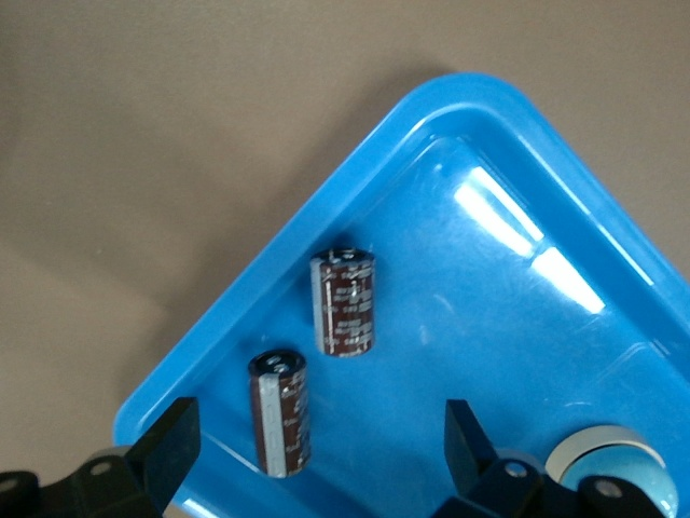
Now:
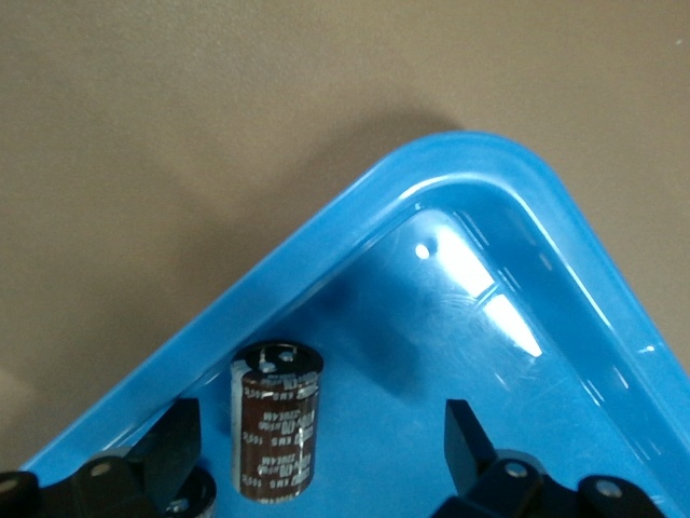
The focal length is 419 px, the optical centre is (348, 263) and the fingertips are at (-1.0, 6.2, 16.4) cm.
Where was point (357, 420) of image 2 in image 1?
[404, 306]
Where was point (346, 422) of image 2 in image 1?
[396, 309]
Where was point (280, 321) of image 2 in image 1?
[341, 232]
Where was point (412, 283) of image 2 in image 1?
[436, 196]
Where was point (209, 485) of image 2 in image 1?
[300, 357]
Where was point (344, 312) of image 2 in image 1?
[386, 222]
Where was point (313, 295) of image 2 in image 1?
[362, 211]
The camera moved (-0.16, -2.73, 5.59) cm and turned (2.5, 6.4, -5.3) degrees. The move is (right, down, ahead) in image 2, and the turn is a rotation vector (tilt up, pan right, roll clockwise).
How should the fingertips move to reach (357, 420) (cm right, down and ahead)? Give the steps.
Match in image 1: (404, 306)
Lens distortion: small
Corrected for the turn = (404, 306) rotated by (-2.5, -6.4, 5.3) degrees = (352, 327)
Parallax in y = 327 - 420 = -93 px
Pixels from centre = 327 - 263 = 64 px
Depth = (focal length * move down - pixels from centre * move ahead) / parallax = (419 * (-2.73) - 64 * 5.59) / (-93) = (-1143.87 - 357.76) / (-93) = -1501.63 / (-93) = 16.1 cm
Right of the camera = (x - centre x) * depth / focal length = (357 - 348) * 16.1 / 419 = 0.3 cm
Down from the camera = (y - centre y) * depth / focal length = (420 - 263) * 16.1 / 419 = 6.0 cm
From the fingertips = (right, down, depth) - fingertips = (0.3, 6.0, 16.1) - (-1.0, 6.2, 16.4) = (1.3, -0.2, -0.3) cm
Is that point where the fingertips would close? yes
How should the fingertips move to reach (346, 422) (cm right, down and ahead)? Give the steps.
Match in image 1: (396, 309)
Lens distortion: small
Corrected for the turn = (396, 309) rotated by (-2.5, -6.4, 5.3) degrees = (344, 329)
Parallax in y = 329 - 422 = -93 px
Pixels from centre = 329 - 263 = 66 px
Depth = (focal length * move down - pixels from centre * move ahead) / parallax = (419 * (-2.73) - 66 * 5.59) / (-93) = (-1143.87 - 368.94) / (-93) = -1512.81 / (-93) = 16.3 cm
Right of the camera = (x - centre x) * depth / focal length = (346 - 348) * 16.3 / 419 = -0.1 cm
Down from the camera = (y - centre y) * depth / focal length = (422 - 263) * 16.3 / 419 = 6.2 cm
From the fingertips = (right, down, depth) - fingertips = (-0.1, 6.2, 16.3) - (-1.0, 6.2, 16.4) = (0.9, 0.0, -0.1) cm
Is that point where the fingertips would close? yes
